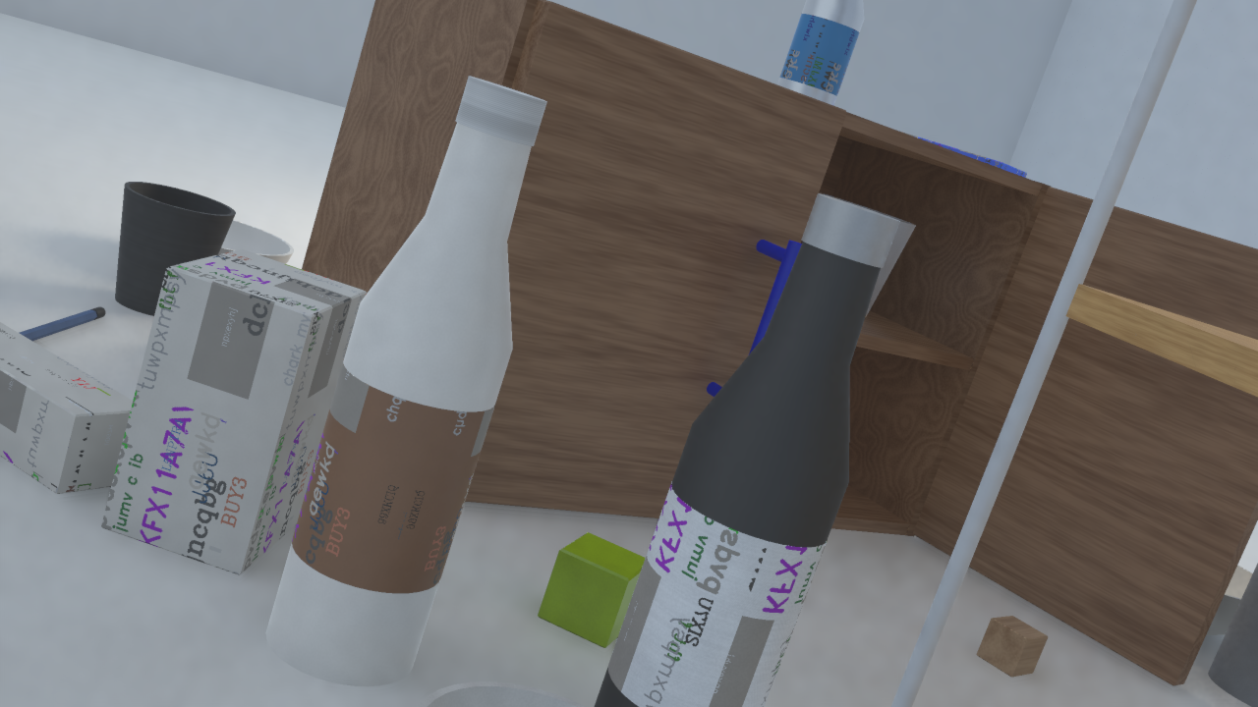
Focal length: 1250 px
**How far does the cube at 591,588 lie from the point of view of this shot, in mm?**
579

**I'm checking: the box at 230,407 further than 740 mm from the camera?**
No

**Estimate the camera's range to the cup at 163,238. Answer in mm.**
839

